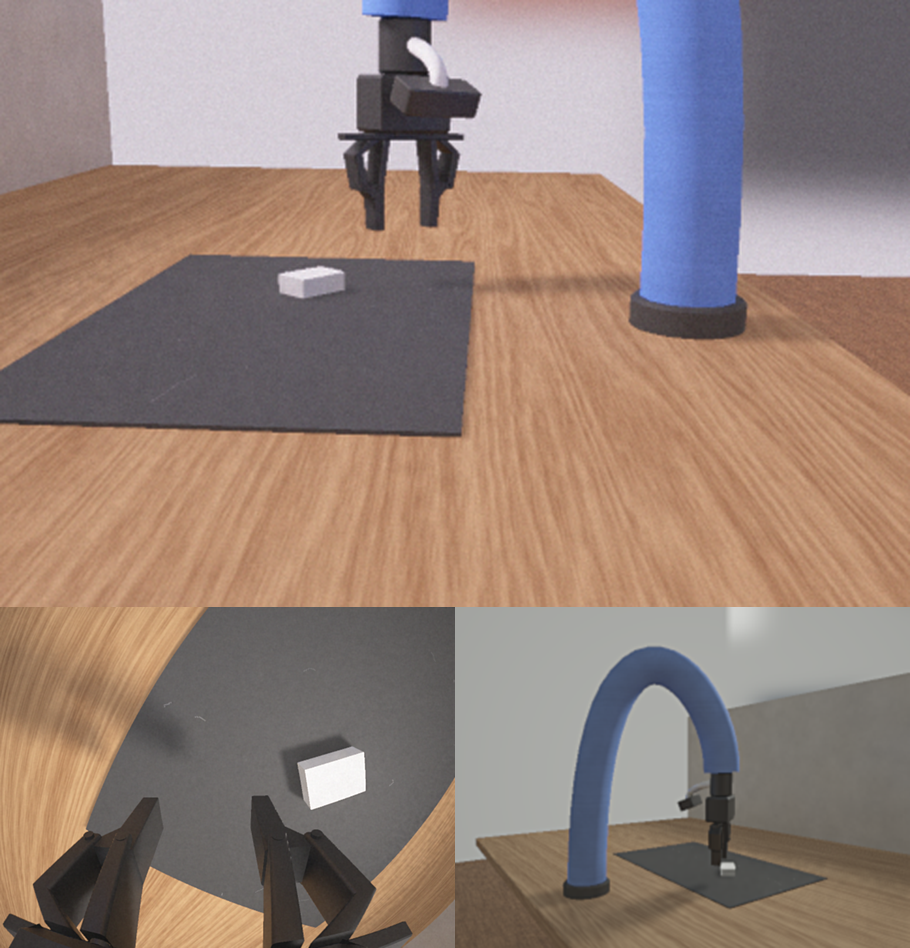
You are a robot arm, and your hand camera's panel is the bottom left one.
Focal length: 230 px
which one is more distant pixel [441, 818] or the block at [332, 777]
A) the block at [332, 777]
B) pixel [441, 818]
B
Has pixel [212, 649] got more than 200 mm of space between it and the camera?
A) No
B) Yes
A
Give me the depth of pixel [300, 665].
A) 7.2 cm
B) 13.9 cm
B
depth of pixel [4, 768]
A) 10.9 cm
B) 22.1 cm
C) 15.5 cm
C
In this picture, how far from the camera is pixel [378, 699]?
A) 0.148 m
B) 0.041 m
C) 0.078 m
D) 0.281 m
A
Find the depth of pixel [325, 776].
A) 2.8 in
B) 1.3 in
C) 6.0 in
C
